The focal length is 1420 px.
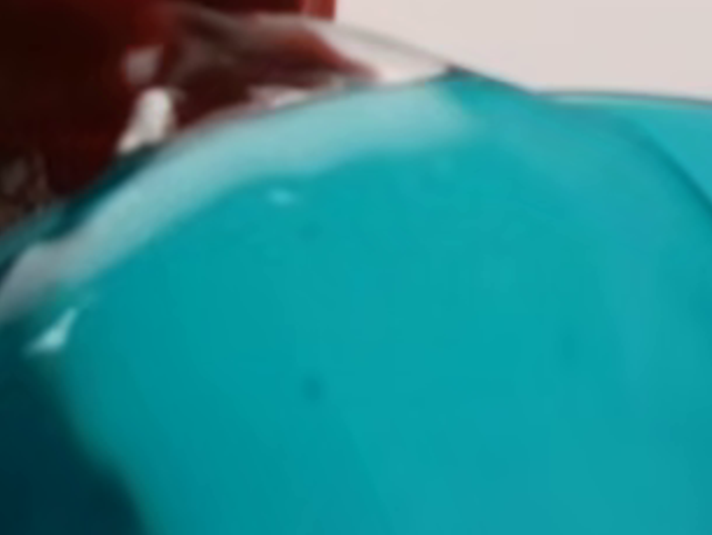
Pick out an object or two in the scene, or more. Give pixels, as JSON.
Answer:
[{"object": "teal cup", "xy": [456, 524]}, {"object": "red cup", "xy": [12, 31]}]

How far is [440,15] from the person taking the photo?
23.6cm

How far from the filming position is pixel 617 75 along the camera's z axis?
24.9 centimetres

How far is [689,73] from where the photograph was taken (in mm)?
255

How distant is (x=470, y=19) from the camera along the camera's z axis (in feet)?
0.782
